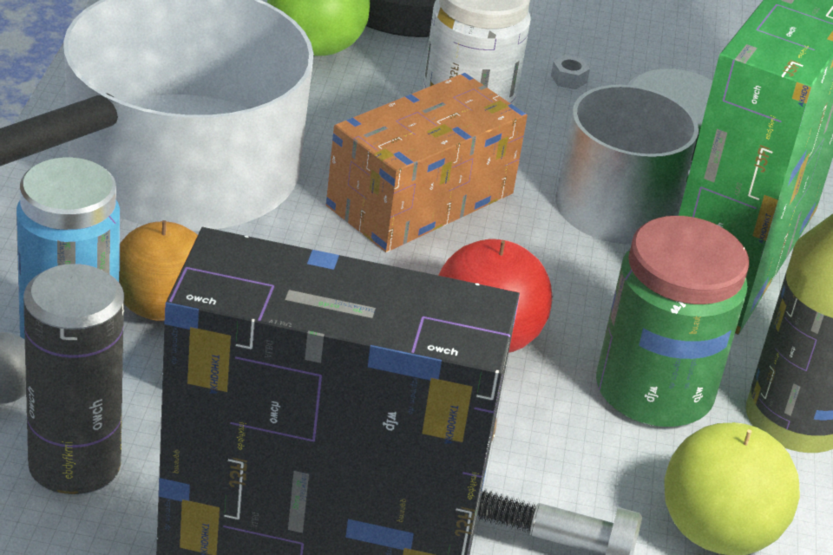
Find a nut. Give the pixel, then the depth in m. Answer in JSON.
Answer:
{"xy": [570, 72], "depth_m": 1.443}

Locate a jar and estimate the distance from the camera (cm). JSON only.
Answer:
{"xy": [672, 321], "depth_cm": 109.2}

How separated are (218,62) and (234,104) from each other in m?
0.04

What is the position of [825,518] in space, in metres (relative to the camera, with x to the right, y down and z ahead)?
(0.247, 0.145, 1.106)

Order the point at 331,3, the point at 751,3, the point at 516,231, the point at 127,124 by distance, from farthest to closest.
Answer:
the point at 751,3 → the point at 331,3 → the point at 516,231 → the point at 127,124

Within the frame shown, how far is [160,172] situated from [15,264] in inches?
4.46

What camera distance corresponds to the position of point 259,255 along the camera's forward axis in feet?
2.91

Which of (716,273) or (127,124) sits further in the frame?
(127,124)

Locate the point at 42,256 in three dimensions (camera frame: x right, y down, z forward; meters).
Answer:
(-0.218, -0.012, 1.067)

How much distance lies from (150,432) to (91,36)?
1.103 ft

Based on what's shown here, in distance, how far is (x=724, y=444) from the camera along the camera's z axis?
104.2 centimetres

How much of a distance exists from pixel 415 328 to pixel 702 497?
0.26m

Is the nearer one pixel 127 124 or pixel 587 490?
pixel 587 490

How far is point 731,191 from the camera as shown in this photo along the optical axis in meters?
1.18

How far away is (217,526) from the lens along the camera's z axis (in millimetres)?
937

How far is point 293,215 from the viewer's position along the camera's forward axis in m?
1.28

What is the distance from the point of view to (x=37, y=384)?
1000 mm

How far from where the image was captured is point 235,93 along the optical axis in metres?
1.37

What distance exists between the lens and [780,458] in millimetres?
1044
